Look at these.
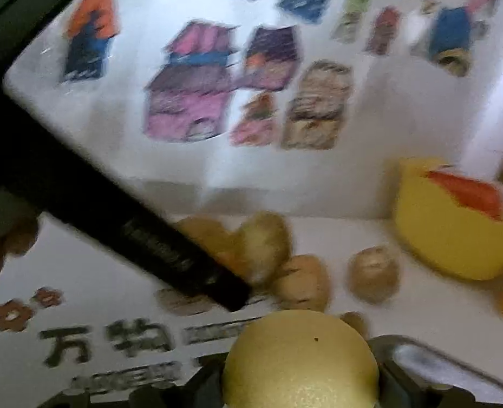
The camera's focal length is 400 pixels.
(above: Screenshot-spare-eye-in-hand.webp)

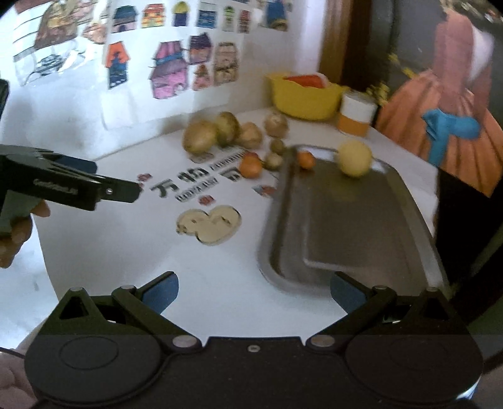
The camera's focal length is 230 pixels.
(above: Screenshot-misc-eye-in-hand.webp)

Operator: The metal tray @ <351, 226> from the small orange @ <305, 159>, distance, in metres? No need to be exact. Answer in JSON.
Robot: {"value_m": 0.14}
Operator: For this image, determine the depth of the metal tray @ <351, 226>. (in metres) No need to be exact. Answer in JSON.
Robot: {"value_m": 0.26}
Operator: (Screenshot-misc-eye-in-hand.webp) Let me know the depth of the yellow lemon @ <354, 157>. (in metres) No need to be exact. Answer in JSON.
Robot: {"value_m": 0.32}
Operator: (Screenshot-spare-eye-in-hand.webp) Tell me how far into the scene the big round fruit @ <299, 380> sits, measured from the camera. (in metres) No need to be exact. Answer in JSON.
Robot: {"value_m": 0.11}
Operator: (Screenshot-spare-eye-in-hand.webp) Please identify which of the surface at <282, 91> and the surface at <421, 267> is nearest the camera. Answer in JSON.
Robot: {"value": "surface at <282, 91>"}
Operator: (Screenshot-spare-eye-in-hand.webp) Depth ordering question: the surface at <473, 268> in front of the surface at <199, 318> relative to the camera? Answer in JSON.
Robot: {"value": false}
